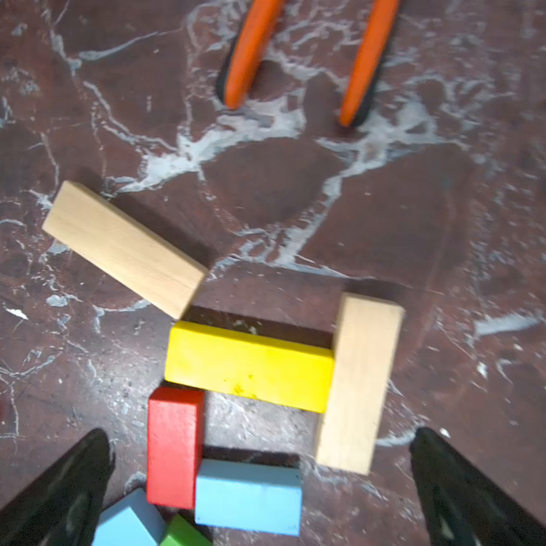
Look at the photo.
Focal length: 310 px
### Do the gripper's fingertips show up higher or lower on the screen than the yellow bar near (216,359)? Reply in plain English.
The gripper's fingertips are lower in the image.

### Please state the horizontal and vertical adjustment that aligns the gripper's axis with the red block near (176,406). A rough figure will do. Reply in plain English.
Aligning the claw with the red block near (176,406) in the end effector's frame takes 5 centimetres to the left and 5 centimetres down.

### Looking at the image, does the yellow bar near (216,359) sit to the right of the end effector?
no

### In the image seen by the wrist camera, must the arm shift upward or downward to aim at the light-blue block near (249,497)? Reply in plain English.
Per the wrist feed, pointing the jaws at the light-blue block near (249,497) needs a move down.

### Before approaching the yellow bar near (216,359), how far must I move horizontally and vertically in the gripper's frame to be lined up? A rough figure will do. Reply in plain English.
The sideways and vertical offset from the gripper's axis to the yellow bar near (216,359) is 2 centimetres to the left and 3 centimetres down.

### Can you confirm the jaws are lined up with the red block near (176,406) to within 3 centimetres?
no

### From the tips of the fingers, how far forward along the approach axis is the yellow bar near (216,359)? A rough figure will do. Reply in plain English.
The remaining forward travel before the fingers are even with the yellow bar near (216,359) is 7 centimetres.

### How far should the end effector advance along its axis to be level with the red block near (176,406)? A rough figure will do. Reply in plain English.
The forward offset of the red block near (176,406) from the gripper's fingertips along the approach axis is 6 centimetres.

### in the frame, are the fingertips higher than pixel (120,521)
Yes.

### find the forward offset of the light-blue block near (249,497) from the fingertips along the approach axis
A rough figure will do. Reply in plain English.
Projected onto the approach axis, the distance from the fingertips to the light-blue block near (249,497) comes to 4 centimetres.

